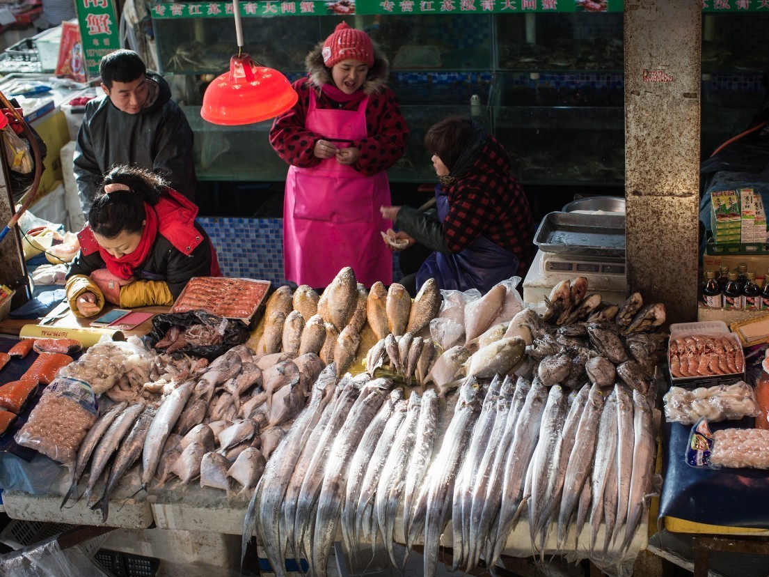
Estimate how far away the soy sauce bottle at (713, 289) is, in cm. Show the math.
Edges: (711, 270), (712, 307)
Real size ~ 17.4 cm
Size in the image = sqrt((712 - 711)**2 + (307 - 270)**2) = 37 px
Focal length ~ 890 px
Depth = focal length * real size / size in the image = 890 * 17.4 / 37 = 418.5 cm
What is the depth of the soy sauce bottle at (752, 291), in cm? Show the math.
Edges: (751, 272), (751, 310)
Real size ~ 17.2 cm
Size in the image = 310 - 272 = 38 px
Depth = focal length * real size / size in the image = 890 * 17.2 / 38 = 402.8 cm
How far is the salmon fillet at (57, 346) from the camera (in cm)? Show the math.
Edges: (33, 345), (82, 347)
Real size ~ 23.4 cm
Size in the image = sqrt((82 - 33)**2 + (347 - 345)**2) = 49 px
Depth = focal length * real size / size in the image = 890 * 23.4 / 49 = 425.0 cm
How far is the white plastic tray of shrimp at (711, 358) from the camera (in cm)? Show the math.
Edges: (668, 355), (744, 355)
Real size ~ 31.8 cm
Size in the image = 744 - 668 = 76 px
Depth = focal length * real size / size in the image = 890 * 31.8 / 76 = 372.4 cm
